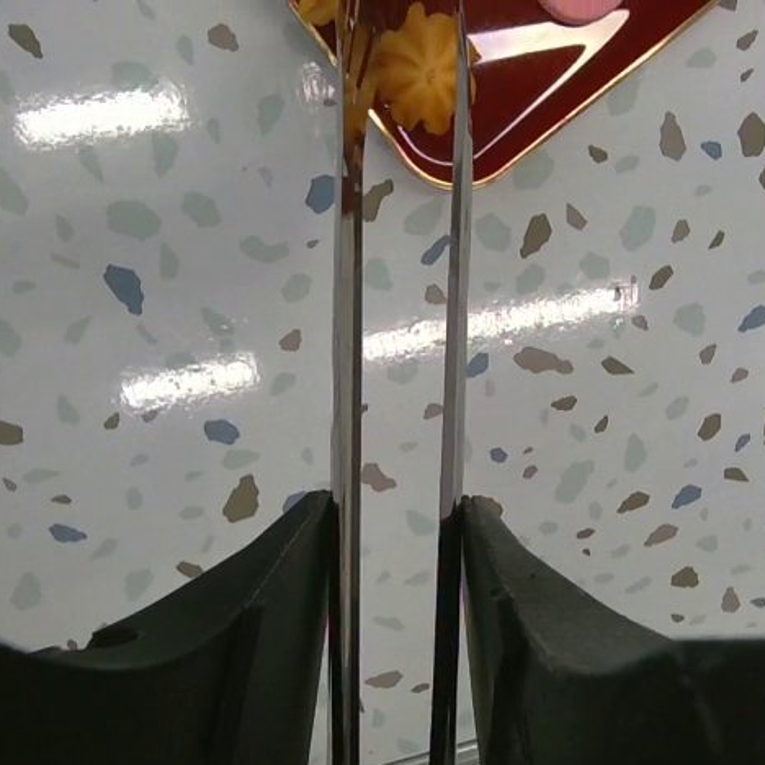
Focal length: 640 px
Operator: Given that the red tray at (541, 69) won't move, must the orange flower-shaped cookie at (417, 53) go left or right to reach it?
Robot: Right.
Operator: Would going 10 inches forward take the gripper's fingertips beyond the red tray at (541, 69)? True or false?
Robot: True.
